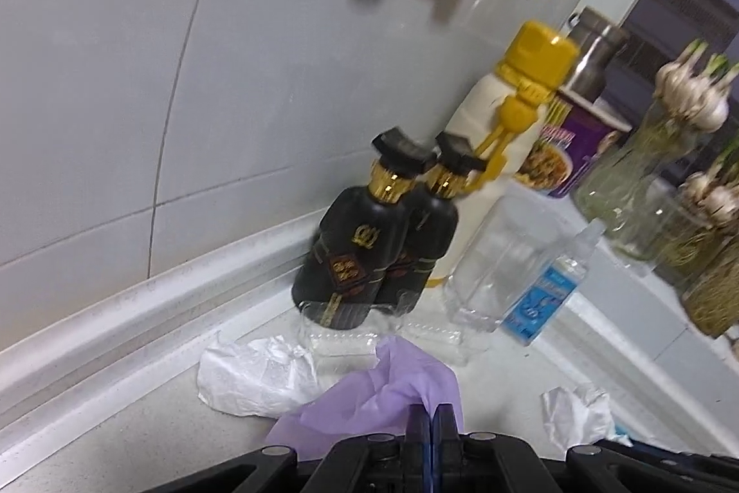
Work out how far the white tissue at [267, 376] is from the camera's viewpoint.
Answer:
Around 9.7 inches.
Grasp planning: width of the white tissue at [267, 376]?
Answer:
Around 1.7 inches.
